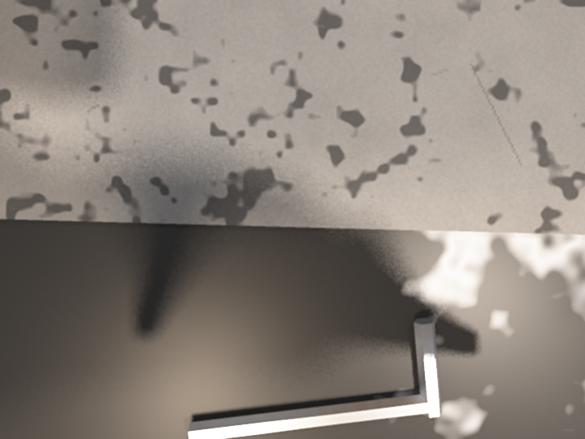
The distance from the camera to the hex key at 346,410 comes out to 0.124 m.
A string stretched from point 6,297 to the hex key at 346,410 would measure 0.094 m.
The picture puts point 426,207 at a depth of 0.122 m.
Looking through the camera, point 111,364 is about 0.126 m away.
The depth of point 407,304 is 0.126 m.
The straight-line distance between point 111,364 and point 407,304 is 0.080 m.
